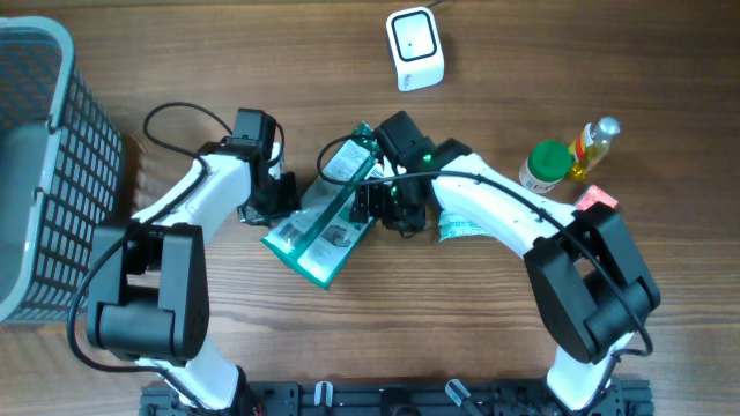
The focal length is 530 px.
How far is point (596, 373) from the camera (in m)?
0.571
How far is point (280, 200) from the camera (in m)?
0.818
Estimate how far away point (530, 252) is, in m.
0.469
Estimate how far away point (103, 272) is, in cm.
46.5
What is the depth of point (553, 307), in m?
0.479
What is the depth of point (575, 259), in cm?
50.9
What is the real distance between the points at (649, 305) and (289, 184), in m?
0.535
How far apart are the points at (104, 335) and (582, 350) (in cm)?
42.7
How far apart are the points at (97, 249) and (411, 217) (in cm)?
45.9
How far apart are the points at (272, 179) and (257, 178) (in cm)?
11.7
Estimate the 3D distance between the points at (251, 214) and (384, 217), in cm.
21.4
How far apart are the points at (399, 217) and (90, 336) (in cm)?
44.9
